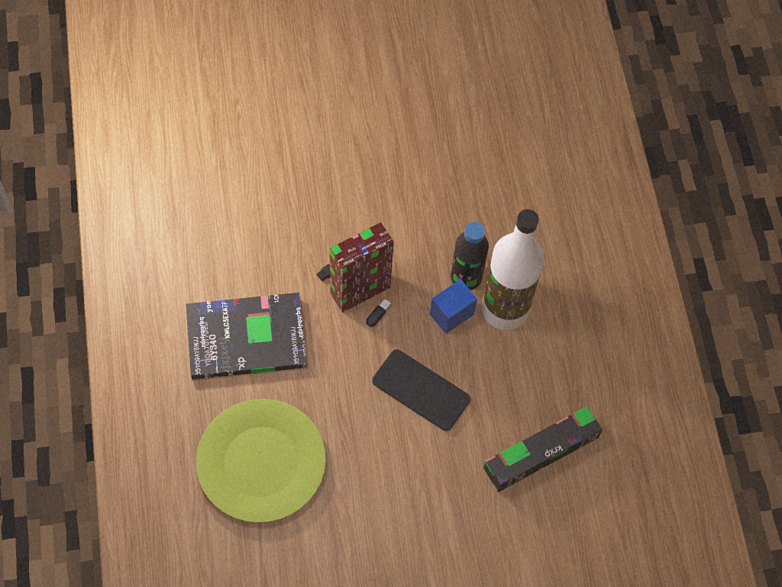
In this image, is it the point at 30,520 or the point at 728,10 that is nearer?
the point at 30,520

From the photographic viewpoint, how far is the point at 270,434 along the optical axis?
2157 millimetres

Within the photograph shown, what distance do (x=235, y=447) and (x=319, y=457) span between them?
129 mm

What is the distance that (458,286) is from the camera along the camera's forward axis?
7.258 ft

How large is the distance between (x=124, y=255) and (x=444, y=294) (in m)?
0.518

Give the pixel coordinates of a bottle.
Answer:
(513, 274)

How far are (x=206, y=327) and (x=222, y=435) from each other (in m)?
0.178

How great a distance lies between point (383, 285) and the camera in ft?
7.380

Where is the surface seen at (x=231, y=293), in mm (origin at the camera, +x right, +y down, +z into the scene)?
(-253, 1, 2260)

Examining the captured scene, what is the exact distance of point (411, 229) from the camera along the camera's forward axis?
7.610 ft

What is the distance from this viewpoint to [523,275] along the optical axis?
2.077 meters

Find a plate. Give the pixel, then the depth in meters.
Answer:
[260, 460], 2.139 meters

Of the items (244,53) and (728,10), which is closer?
(244,53)

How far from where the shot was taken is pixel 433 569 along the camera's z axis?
6.829 feet

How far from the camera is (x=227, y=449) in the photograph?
2145 mm

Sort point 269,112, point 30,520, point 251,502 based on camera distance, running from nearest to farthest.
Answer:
point 251,502 < point 269,112 < point 30,520

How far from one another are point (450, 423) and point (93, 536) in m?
1.185

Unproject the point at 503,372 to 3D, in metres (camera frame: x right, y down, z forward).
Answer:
(0.175, 0.123, 2.217)

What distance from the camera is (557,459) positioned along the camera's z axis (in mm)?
2157
